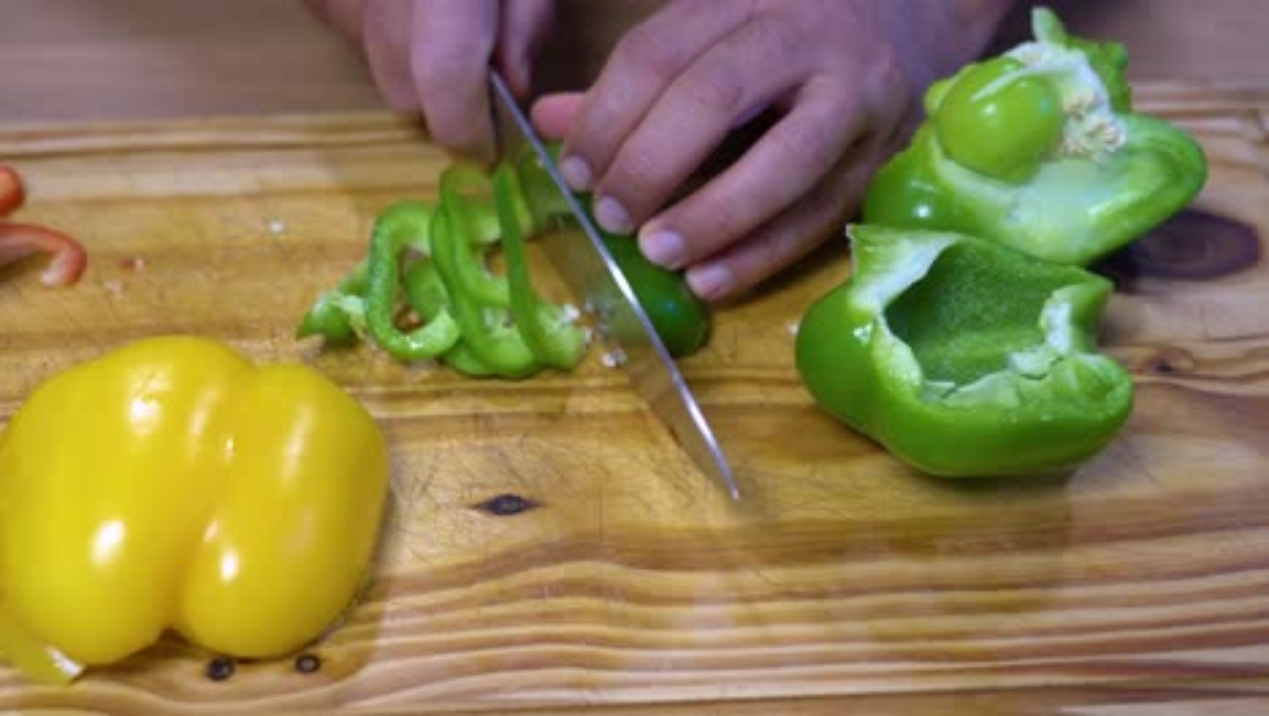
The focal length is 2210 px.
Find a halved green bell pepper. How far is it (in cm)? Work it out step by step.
Location: (963, 356)
Opposite edges: (809, 310), (1132, 402)
Apparent size = √((1132 - 809)² + (402 - 310)²) = 336 px
True size ≈ 8.8 cm
Depth = focal length · true size / apparent size = 2210 · 8.8 / 336 = 57.9 cm
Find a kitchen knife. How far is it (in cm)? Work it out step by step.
Location: (611, 294)
Opposite edges: (492, 71), (736, 494)
Apparent size = √((736 - 492)² + (494 - 71)²) = 488 px
True size ≈ 13.3 cm
Depth = focal length · true size / apparent size = 2210 · 13.3 / 488 = 60.2 cm
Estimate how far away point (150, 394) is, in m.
0.54
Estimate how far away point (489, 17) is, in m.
0.63
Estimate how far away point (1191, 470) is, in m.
0.59
